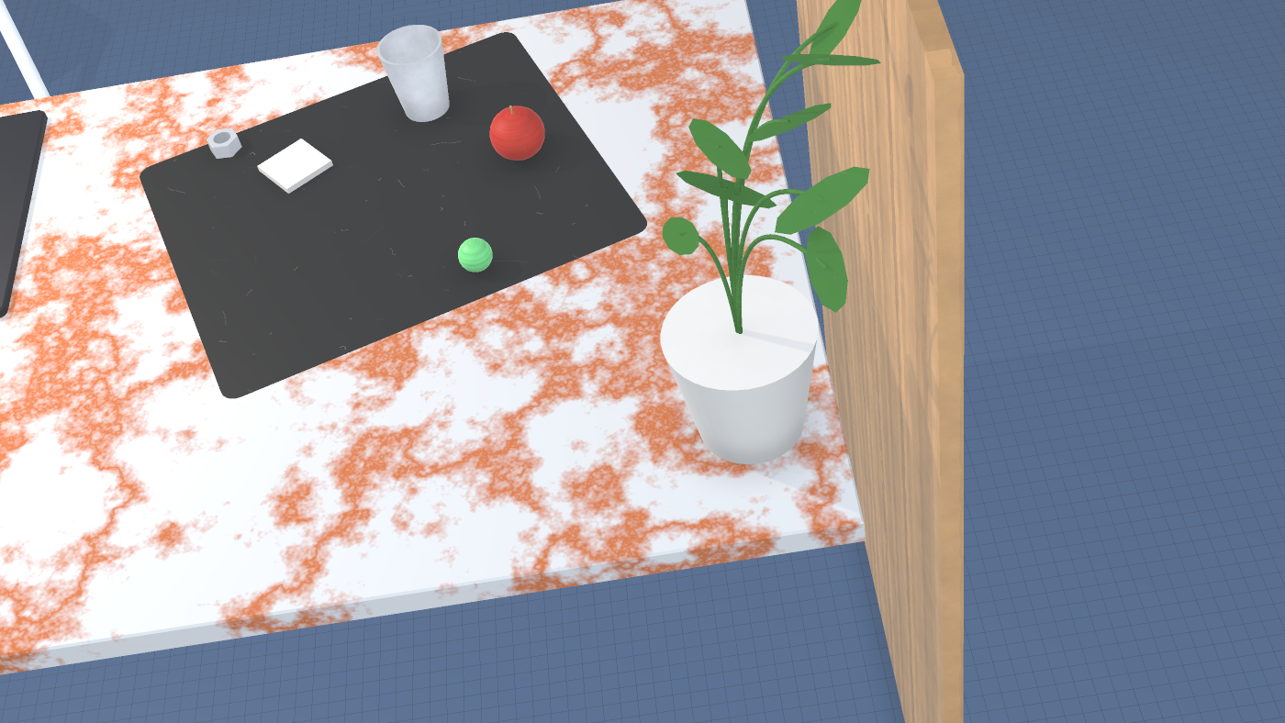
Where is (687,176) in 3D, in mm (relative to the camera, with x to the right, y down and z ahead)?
(36, -147, 1352)

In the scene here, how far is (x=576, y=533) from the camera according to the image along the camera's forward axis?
1.518m

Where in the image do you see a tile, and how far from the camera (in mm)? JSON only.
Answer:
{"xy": [295, 165], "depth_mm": 1917}

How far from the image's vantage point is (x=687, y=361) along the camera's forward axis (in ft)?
4.823

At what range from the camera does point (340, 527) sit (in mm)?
1560

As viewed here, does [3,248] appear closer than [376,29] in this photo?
Yes

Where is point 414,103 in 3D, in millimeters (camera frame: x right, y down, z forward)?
(-258, -292, 1927)

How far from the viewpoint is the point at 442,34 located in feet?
6.768

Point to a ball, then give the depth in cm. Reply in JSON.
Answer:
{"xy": [474, 254], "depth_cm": 174.1}

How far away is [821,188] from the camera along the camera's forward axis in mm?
1281

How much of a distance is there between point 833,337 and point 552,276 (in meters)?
0.714

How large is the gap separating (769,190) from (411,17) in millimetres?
1813

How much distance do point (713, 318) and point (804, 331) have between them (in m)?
0.083

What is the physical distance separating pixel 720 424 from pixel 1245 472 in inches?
46.94

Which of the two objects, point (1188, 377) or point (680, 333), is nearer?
point (680, 333)

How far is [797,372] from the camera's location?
1.453 meters

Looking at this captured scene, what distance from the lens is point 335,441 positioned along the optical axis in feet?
5.358

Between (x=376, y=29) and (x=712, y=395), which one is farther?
(x=376, y=29)

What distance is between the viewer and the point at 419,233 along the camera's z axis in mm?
1821
